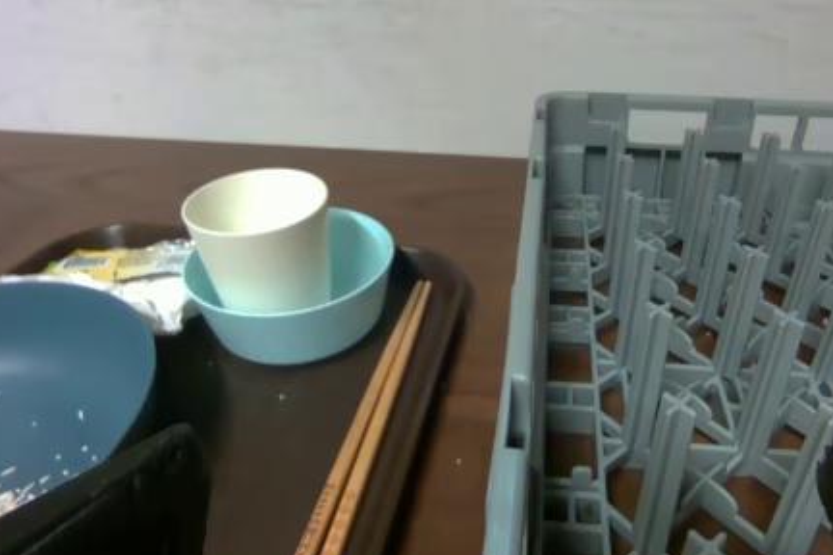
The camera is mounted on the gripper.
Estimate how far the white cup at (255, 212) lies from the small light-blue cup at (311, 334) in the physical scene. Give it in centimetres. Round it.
Roughly 8 cm.
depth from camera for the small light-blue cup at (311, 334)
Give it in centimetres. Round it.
34 cm, roughly.
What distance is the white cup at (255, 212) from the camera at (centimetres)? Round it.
Looks like 36 cm.
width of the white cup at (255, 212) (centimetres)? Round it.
Approximately 7 cm.
